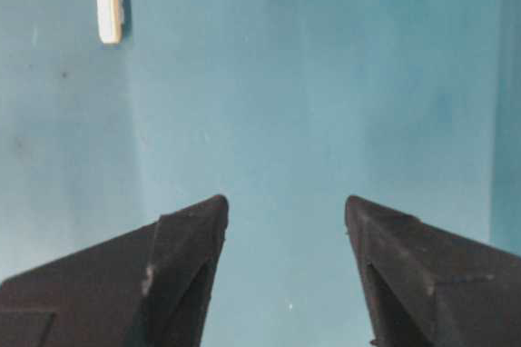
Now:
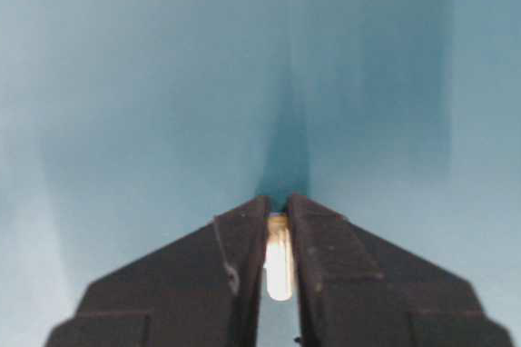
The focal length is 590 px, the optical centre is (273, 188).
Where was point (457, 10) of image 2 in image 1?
out of view
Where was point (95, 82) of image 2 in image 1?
out of view
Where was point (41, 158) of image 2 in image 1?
out of view
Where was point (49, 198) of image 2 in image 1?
out of view
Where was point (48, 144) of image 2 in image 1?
out of view
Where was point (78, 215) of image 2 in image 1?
out of view
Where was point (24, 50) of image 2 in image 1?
out of view
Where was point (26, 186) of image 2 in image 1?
out of view
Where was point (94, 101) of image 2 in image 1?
out of view
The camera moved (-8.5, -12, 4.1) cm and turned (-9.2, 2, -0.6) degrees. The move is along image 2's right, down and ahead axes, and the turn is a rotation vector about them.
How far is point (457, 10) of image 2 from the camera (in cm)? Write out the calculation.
Match in image 1: out of view, so can't triangulate
Depth by eye ≈ 16.7 cm
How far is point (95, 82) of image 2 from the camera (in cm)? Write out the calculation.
Match in image 1: out of view, so can't triangulate
Depth by eye ≈ 17.1 cm
